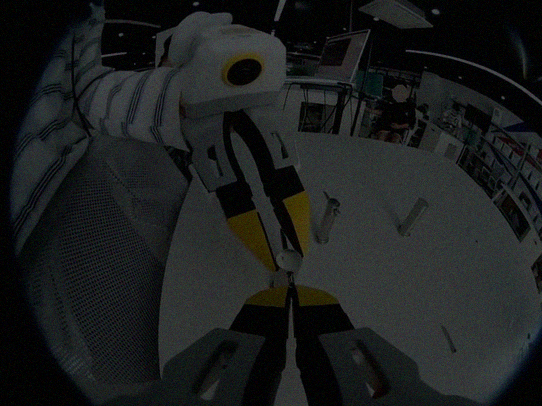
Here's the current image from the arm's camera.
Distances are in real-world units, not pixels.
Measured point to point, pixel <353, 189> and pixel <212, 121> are 27cm apart.
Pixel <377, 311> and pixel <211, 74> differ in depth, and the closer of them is pixel <211, 74>.
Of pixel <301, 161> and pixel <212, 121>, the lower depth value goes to pixel <212, 121>.
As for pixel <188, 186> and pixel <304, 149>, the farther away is pixel <304, 149>.
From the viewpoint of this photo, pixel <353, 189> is 31cm away.
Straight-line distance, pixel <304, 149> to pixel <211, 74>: 36cm.
